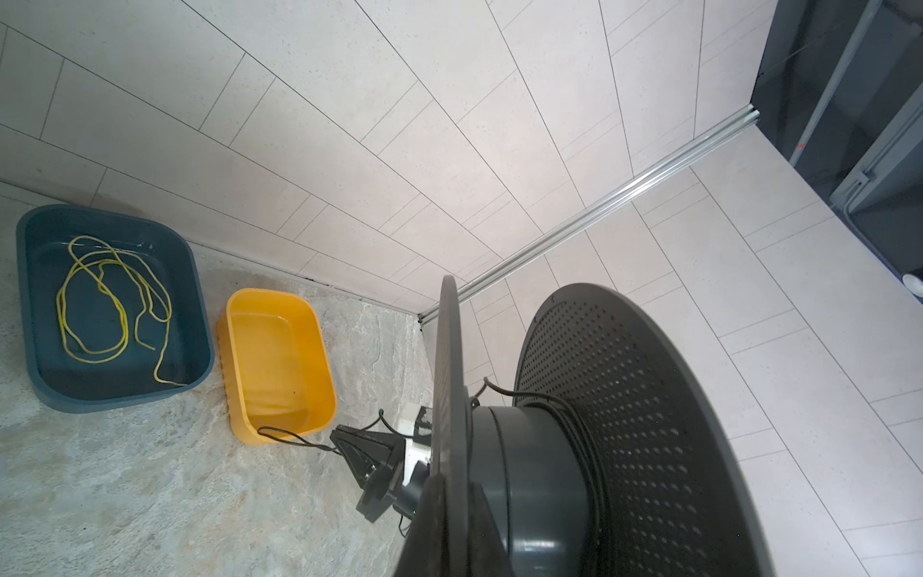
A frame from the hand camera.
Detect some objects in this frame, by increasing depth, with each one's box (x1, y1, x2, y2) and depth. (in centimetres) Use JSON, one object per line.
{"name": "yellow cord", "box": [56, 235, 185, 386], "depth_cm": 48.0}
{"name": "yellow plastic bin", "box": [217, 288, 337, 445], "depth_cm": 59.0}

